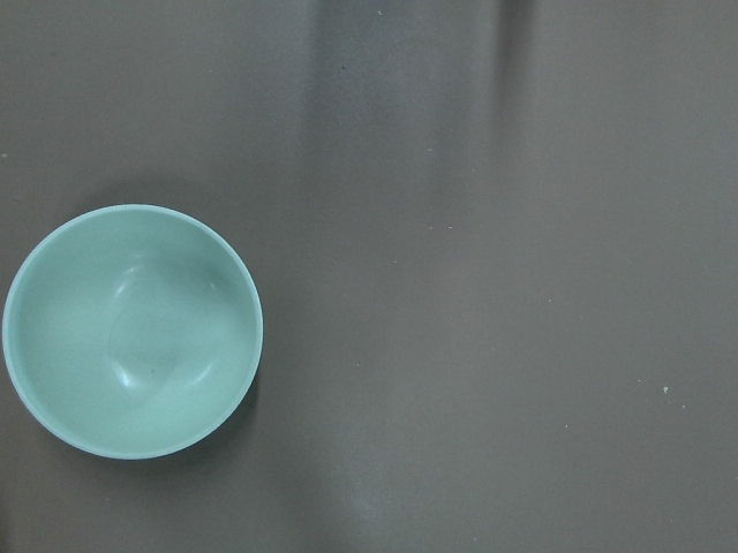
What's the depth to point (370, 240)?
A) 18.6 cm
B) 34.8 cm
B
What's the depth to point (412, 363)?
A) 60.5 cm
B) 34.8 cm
B
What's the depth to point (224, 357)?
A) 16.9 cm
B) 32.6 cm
B
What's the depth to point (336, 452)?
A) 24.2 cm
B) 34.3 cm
B
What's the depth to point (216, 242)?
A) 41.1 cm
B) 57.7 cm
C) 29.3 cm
C
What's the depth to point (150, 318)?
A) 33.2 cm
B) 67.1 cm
A
